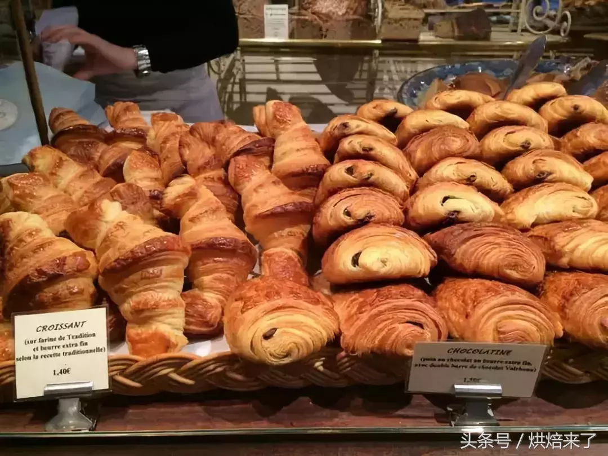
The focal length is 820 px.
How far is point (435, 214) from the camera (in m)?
0.665
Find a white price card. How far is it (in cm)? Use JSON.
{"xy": [475, 366], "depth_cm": 59.2}
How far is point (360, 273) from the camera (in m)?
0.614
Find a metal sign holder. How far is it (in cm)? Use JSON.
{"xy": [475, 404], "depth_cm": 61.1}
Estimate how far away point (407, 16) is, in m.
1.214
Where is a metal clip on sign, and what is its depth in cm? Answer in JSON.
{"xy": [69, 407], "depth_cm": 59.9}
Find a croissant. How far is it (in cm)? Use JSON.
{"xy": [208, 252], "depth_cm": 66.7}
